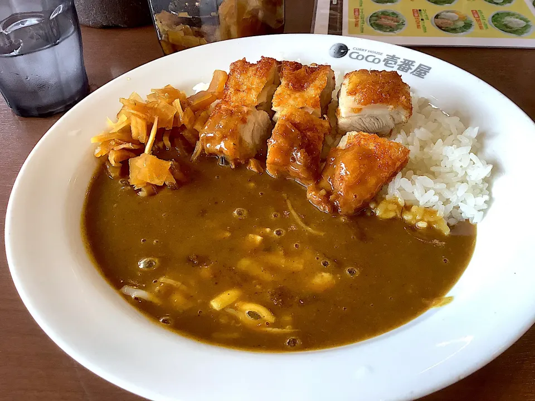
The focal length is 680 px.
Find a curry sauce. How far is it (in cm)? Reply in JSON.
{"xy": [266, 261], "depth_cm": 31.2}
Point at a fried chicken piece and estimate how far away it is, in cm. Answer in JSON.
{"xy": [356, 172], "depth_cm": 32.8}
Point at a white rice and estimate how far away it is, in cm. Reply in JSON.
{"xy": [441, 165], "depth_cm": 34.9}
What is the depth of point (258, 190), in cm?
34.5
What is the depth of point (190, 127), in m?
0.36
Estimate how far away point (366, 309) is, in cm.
29.1
